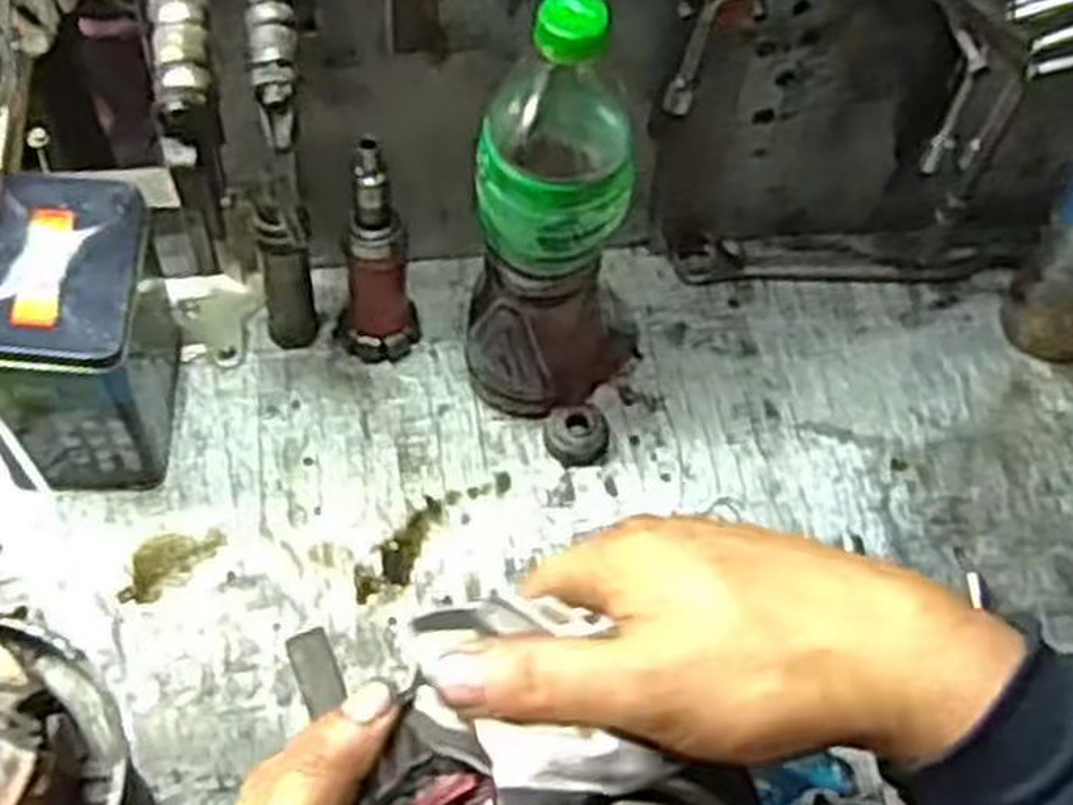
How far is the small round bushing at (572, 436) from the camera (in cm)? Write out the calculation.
Edges: (543, 436), (610, 436)
True size ≈ 4.1 cm
Size in pixels = 610 - 543 = 67 px
Focal length ≈ 1230 px
Depth = focal length · true size / size in pixels = 1230 · 4.1 / 67 = 75.3 cm
